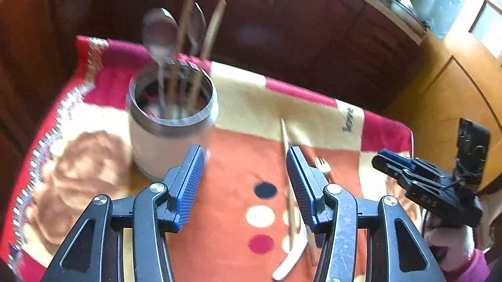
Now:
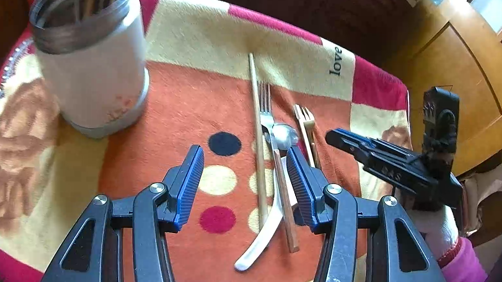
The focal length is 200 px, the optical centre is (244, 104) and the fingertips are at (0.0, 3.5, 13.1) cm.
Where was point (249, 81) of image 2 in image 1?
[282, 141]
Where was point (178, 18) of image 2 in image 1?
[227, 92]
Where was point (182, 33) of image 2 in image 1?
[230, 104]
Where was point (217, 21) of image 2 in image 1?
[256, 93]
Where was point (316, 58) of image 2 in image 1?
[332, 119]
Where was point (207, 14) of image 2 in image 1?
[249, 88]
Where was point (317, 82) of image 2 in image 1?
[333, 138]
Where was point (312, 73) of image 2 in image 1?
[329, 131]
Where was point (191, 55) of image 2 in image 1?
[238, 122]
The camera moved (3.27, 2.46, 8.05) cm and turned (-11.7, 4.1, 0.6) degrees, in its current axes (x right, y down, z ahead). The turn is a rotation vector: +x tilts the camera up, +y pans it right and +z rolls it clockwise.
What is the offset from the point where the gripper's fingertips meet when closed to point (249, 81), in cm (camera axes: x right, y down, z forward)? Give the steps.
Same point in image 1: (282, 141)
Lens distortion: too large to triangulate
Depth ≈ 26.5 cm
Right of the camera = (x - centre x) · depth / focal length = (249 - 244) · 26.5 / 200 = 0.7 cm
Down from the camera = (y - centre y) · depth / focal length = (81 - 104) · 26.5 / 200 = -3.0 cm
Offset = (right, down, depth) - fingertips = (0.7, -3.0, 26.5) - (0.0, 3.5, 13.1) = (0.7, -6.5, 13.4) cm
Is that point where the fingertips would close? no
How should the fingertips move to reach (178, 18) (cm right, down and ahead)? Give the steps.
Same point in image 1: (227, 92)
Lens distortion: too large to triangulate
Depth ≈ 23.1 cm
Right of the camera ≈ -8.5 cm
Down from the camera ≈ -11.0 cm
Offset = (right, down, depth) - fingertips = (-8.5, -11.0, 23.1) - (0.0, 3.5, 13.1) = (-8.5, -14.5, 10.0) cm
Is that point where the fingertips would close? no
